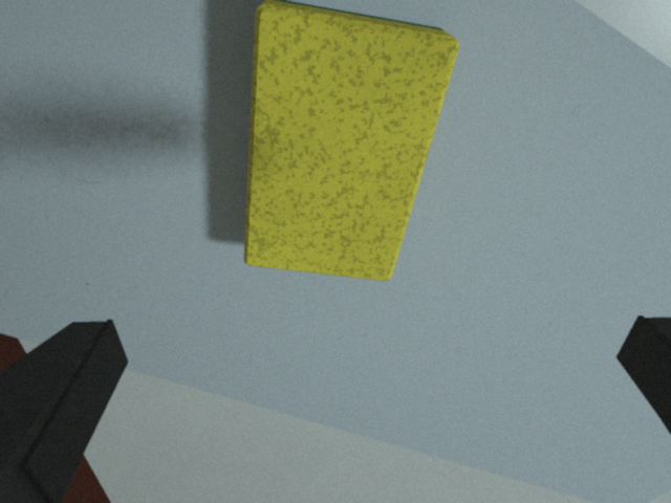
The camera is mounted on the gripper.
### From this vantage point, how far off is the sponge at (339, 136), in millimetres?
~169 millimetres

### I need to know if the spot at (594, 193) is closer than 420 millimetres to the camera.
yes

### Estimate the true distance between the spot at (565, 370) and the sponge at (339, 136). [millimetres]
~229 millimetres

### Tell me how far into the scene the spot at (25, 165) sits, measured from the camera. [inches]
~7.9 inches

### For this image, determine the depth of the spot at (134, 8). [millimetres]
~165 millimetres

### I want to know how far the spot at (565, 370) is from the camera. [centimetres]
~28.8 centimetres

